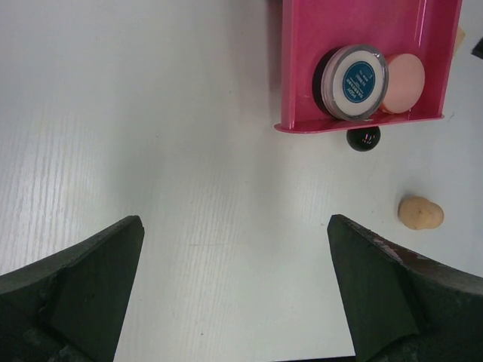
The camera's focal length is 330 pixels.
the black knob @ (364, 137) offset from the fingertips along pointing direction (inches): 5.4
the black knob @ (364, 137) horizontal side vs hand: right
